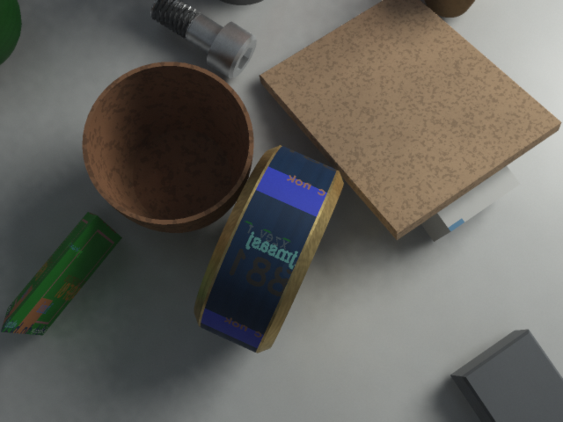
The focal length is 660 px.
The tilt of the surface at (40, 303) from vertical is 0 degrees.
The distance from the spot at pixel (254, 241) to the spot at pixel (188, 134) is 11 cm.
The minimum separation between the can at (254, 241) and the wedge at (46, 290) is 5 cm.
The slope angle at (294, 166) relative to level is 43 degrees.
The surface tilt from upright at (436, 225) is 0 degrees.
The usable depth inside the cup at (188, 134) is 6 cm.
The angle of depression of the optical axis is 78 degrees.
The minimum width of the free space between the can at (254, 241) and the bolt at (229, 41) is 6 cm.
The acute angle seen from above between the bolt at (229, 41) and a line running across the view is 33 degrees.
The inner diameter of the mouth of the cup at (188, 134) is 7 cm.
